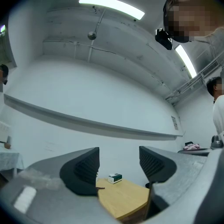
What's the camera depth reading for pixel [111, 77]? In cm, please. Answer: Its depth is about 153 centimetres.
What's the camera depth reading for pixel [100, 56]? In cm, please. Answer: Its depth is about 144 centimetres.
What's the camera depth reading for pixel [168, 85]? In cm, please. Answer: Its depth is about 195 centimetres.
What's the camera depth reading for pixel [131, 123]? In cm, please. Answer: Its depth is about 111 centimetres.
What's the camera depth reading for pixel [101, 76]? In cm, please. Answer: Its depth is about 143 centimetres.
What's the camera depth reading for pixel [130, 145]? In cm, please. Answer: Its depth is about 107 centimetres.
